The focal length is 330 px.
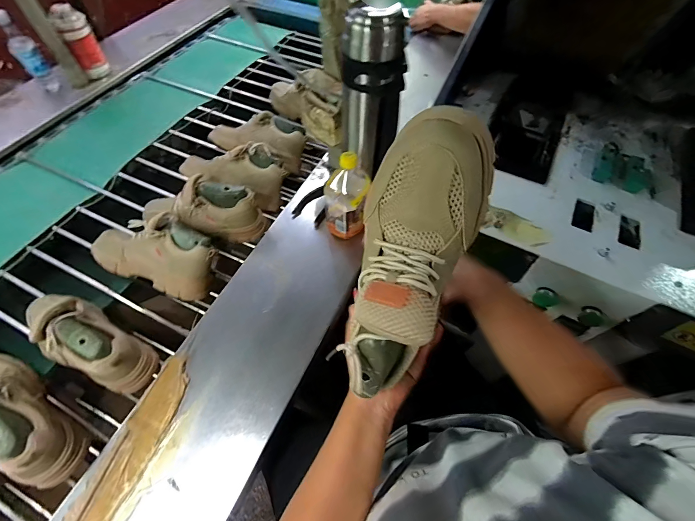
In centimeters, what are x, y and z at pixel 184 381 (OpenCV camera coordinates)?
(-29.6, 21.9, 59.5)

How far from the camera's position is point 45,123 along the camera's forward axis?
1105 millimetres

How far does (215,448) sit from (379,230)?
0.480 m

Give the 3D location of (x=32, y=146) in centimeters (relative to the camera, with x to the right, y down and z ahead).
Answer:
(-100.9, -36.7, 105.2)

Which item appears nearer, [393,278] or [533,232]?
[393,278]

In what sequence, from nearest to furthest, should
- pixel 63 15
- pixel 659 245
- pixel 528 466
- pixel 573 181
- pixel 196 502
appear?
pixel 528 466, pixel 196 502, pixel 659 245, pixel 573 181, pixel 63 15

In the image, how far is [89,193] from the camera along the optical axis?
0.922 m

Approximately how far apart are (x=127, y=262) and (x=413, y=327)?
68.4cm

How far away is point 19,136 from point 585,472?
1.590 metres

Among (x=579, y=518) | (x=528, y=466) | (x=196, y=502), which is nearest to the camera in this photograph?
(x=579, y=518)

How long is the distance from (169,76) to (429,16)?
107.2 cm

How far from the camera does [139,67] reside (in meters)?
1.321

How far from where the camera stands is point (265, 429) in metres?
0.562

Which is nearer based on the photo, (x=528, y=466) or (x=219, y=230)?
(x=528, y=466)

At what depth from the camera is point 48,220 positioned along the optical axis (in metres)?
0.877

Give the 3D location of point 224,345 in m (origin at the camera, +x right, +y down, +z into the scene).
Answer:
(-0.239, 0.164, 0.637)

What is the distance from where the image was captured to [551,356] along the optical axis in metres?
0.405

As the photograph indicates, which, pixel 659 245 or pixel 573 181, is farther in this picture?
pixel 573 181

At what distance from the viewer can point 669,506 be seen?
0.676ft

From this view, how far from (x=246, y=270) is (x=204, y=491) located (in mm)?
402

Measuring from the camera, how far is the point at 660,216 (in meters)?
0.645

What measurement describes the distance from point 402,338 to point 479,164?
0.155m

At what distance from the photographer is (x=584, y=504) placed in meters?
0.227
